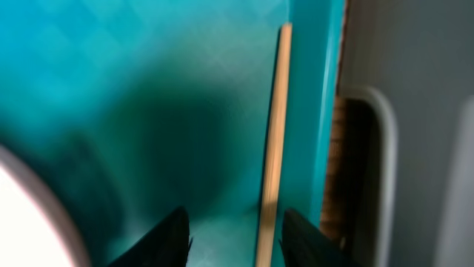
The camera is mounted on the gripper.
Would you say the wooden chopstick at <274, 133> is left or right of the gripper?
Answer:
right
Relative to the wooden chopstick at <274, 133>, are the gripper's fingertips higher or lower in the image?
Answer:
lower
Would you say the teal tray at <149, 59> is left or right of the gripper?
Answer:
left
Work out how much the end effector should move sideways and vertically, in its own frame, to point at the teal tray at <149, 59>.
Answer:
34 mm left; 58 mm up
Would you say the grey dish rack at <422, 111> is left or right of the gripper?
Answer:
right
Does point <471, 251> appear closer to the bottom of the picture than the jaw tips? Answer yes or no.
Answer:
yes
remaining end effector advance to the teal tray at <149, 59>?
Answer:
around 26 mm
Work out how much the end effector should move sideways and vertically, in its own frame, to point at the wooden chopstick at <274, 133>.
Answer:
16 mm right; 29 mm up
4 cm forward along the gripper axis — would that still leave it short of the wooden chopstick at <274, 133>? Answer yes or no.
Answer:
no
